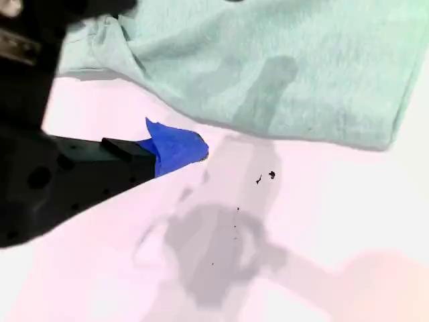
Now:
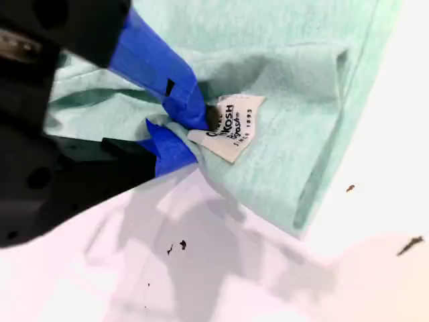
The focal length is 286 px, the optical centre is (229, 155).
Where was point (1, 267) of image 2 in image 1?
[104, 218]
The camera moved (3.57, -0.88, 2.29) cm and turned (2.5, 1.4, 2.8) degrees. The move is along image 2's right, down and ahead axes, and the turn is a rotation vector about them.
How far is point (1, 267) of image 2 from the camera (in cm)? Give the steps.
Match in image 1: (104, 218)
Lens distortion: too large to triangulate
Estimated depth ≈ 14.4 cm
